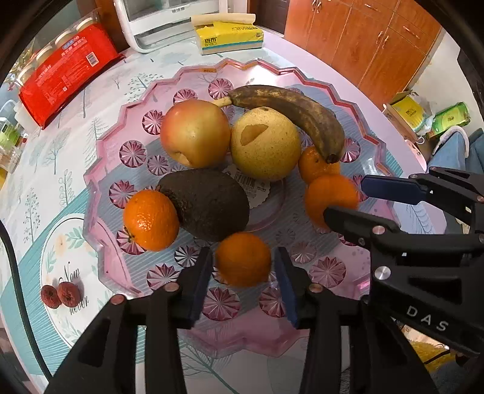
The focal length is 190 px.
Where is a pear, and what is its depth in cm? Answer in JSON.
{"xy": [265, 145], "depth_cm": 14.3}
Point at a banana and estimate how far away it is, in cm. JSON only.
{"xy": [298, 117], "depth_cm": 14.9}
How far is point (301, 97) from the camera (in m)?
0.15
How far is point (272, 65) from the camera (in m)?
0.17
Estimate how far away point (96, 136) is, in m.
0.22
